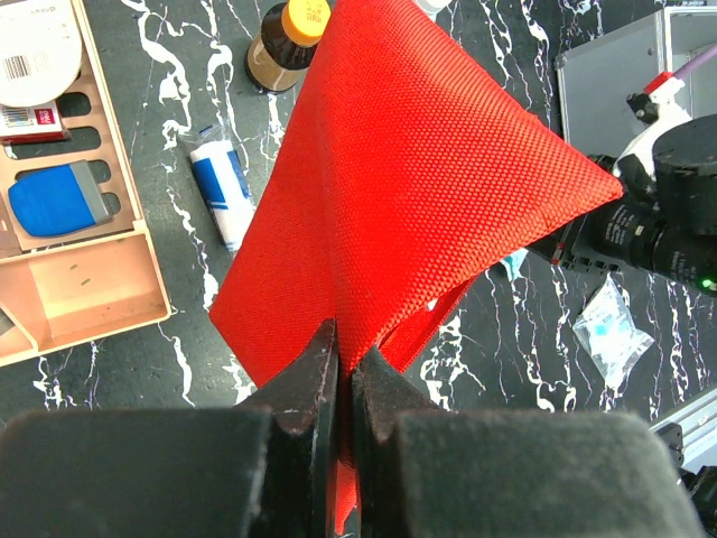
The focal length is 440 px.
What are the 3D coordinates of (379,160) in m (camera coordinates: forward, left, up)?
(0.124, -0.008, 0.031)

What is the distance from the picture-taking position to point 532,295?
0.503m

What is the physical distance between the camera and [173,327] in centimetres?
34.8

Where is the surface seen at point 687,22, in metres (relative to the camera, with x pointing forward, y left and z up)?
(0.420, -0.325, 0.240)

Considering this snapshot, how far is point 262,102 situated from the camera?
0.362 meters

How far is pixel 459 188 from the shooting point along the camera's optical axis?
4.36 inches

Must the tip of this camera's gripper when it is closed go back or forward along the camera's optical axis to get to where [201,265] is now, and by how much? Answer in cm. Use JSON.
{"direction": "forward", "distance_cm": 20.4}

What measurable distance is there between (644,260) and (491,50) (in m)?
0.263

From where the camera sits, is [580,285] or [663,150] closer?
[663,150]

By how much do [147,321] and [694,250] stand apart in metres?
0.377

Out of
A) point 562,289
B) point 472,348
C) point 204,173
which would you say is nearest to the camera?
point 204,173

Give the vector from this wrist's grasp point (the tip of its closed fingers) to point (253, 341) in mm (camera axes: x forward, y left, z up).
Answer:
(25, 37, -9)

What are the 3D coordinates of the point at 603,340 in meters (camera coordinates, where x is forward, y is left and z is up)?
(0.555, -0.322, -0.087)

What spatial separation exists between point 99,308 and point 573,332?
0.509m

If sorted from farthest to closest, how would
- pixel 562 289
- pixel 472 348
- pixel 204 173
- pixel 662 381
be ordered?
pixel 662 381 > pixel 562 289 > pixel 472 348 > pixel 204 173

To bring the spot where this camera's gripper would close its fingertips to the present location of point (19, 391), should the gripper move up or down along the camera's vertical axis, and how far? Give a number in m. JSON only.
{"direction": "down", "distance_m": 0.066}

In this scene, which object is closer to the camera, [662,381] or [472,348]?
[472,348]

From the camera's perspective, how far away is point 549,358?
0.524m

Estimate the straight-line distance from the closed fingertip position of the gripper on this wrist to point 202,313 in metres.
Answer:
0.239

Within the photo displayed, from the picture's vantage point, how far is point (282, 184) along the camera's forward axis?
0.171m

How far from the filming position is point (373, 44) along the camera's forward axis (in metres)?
0.138

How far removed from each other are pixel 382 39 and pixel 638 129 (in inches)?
15.63

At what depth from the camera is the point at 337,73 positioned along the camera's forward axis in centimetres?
14.2

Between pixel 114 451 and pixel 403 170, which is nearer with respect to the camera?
pixel 114 451

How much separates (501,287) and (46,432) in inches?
19.26

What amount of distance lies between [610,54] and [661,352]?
1.379 ft

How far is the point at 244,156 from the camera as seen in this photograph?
0.360m
